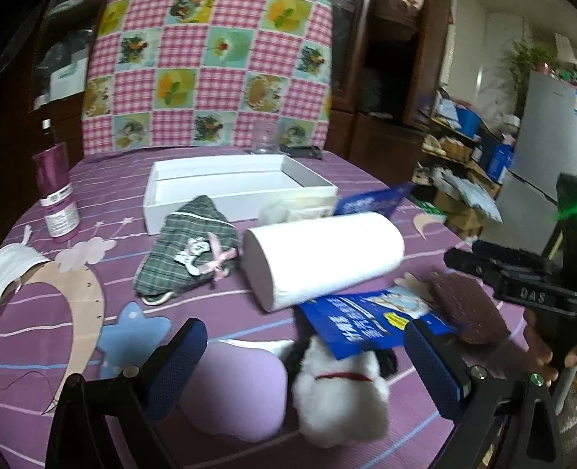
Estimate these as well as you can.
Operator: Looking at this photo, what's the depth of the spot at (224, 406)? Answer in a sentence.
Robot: Seen from the camera, the spot at (224, 406) lies at a depth of 10.5 cm.
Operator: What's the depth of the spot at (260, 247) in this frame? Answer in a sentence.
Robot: The spot at (260, 247) lies at roughly 17.0 cm from the camera.
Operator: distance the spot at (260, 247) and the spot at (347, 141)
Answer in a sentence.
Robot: The segment joining the spot at (260, 247) and the spot at (347, 141) has a length of 74.6 cm.
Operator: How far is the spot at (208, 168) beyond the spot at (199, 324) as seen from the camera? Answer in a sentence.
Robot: From the camera, the spot at (208, 168) is more distant than the spot at (199, 324) by 33.5 cm.
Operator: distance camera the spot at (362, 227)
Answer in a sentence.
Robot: Measured from the camera, the spot at (362, 227) is 21.4 cm away.
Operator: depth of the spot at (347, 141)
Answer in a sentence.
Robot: The image puts the spot at (347, 141) at a depth of 79.4 cm.
